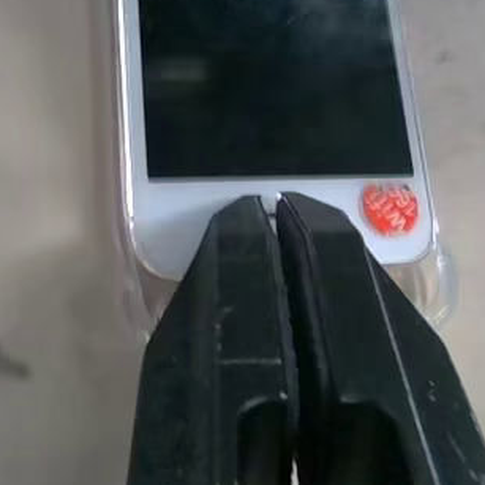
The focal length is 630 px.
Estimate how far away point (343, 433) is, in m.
0.060
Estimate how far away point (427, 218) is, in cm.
11.1
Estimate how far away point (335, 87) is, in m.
0.112
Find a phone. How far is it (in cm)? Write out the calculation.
Pixel: (266, 81)
Endpoints: (117, 47), (401, 28)
Apparent size = √((401 − 117)² + (47 − 28)²) = 285 px
Actual size ≈ 5.3 cm
Distance from the camera = focal length × actual size / apparent size = 630 × 5.3 / 285 = 11.7 cm
